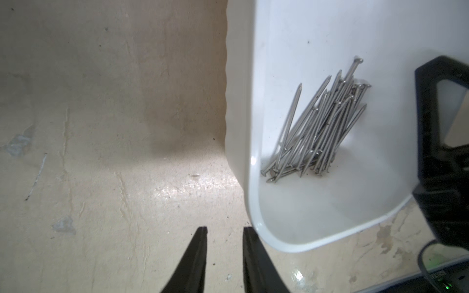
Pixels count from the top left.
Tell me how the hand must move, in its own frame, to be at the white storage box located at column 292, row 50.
right: 2.2 in / up: 3.6 in / forward: 4.1 in
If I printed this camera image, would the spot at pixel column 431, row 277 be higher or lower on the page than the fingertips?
lower
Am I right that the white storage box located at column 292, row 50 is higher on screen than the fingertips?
yes
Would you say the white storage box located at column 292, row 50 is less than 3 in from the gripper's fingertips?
no
